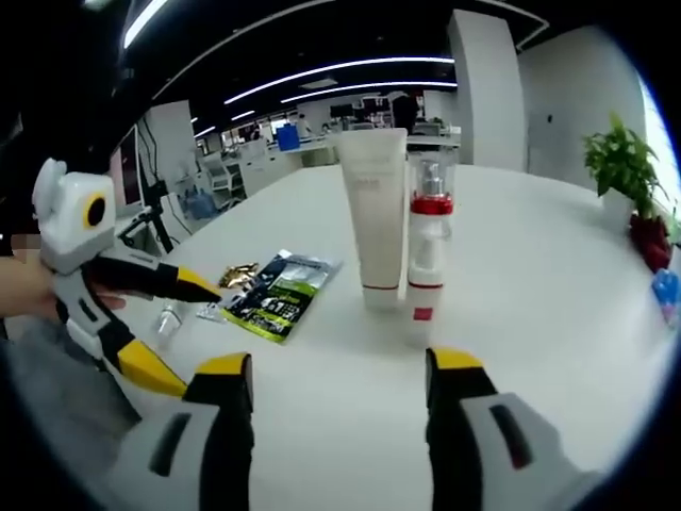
* **dist the small pump bottle @ (421, 309) to the red-collared bottle @ (428, 240):** 5.7 centimetres
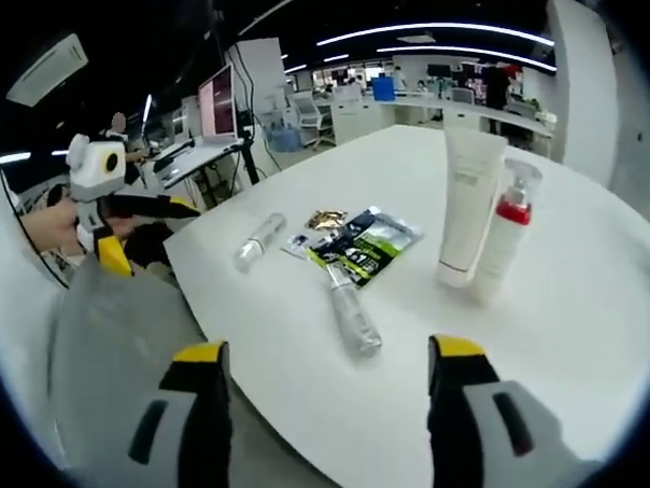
* **dist the surface at (291, 117) to the tube @ (470, 205):** 381.5 centimetres
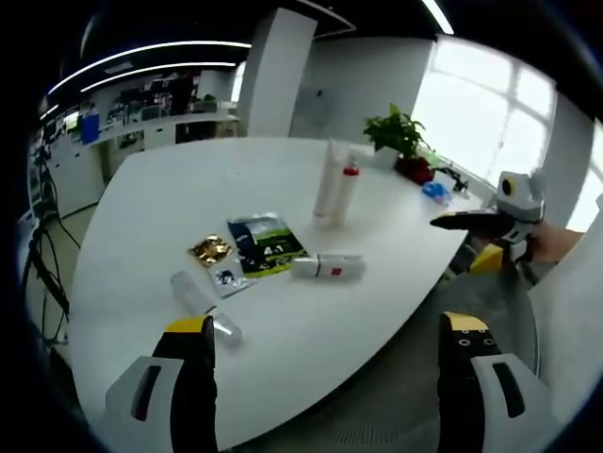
* **dist the surface at (300, 289) to the table @ (170, 207):** 35.8 centimetres
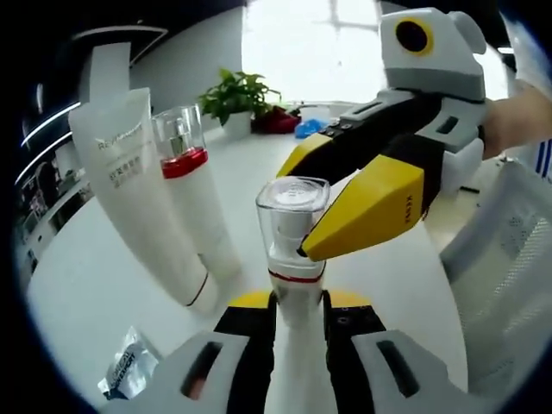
* **dist the white pump bottle @ (194, 194) to the surface at (215, 257):** 6.2 centimetres
